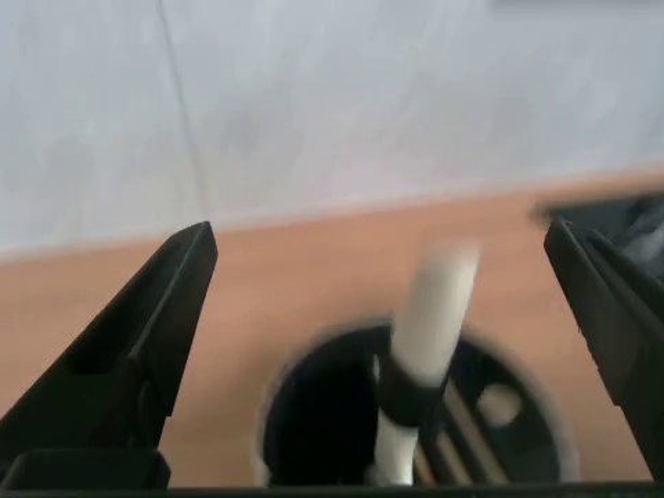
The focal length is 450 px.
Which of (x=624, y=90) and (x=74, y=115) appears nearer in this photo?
(x=74, y=115)

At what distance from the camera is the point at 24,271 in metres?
0.59

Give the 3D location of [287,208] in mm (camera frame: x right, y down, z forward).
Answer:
(-73, -66, 733)

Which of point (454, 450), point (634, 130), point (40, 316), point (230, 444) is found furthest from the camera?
point (634, 130)

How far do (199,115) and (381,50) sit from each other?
0.26 m

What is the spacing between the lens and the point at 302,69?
0.61 metres

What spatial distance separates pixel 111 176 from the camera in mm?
633

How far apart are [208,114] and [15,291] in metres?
0.33

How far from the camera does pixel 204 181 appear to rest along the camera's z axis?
674mm

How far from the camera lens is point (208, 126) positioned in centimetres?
62.4

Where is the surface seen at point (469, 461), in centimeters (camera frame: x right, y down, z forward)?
(6.5, 10.1, 20.8)

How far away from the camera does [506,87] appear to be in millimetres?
706

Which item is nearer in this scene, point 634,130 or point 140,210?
point 140,210

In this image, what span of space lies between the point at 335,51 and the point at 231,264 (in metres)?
0.32

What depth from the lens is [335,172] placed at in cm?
71.8

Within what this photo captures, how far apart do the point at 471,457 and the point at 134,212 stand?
0.61 metres

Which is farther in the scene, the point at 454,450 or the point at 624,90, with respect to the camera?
the point at 624,90

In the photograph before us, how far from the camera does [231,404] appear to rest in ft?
1.47

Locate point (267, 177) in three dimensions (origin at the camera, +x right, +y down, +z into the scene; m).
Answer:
(-0.099, -0.109, 0.695)

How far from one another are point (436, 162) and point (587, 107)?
292mm

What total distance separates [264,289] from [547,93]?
0.56 m

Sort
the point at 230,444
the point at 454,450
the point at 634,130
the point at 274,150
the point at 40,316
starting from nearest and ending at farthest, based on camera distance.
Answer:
1. the point at 454,450
2. the point at 230,444
3. the point at 40,316
4. the point at 274,150
5. the point at 634,130

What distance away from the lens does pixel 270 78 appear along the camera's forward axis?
23.76 inches
